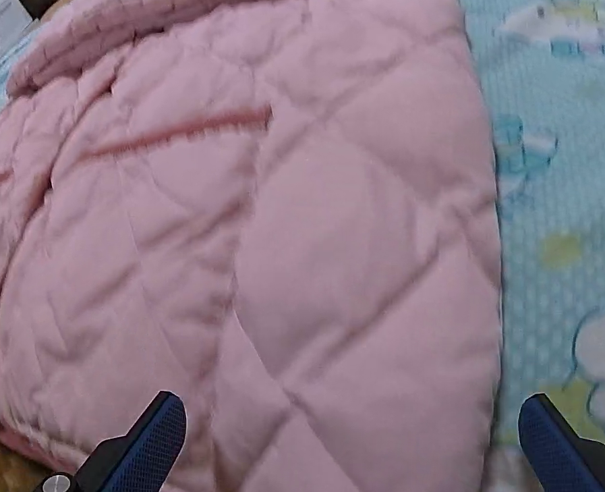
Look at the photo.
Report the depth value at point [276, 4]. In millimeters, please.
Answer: Maybe 258 millimeters.
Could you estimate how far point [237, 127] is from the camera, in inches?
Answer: 7 inches.
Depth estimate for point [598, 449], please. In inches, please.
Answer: Around 3 inches.
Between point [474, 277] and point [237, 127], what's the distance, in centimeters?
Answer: Around 12 centimeters, point to point.
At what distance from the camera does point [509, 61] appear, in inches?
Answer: The camera is 8 inches from point [509, 61].
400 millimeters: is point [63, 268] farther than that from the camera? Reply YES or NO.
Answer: NO
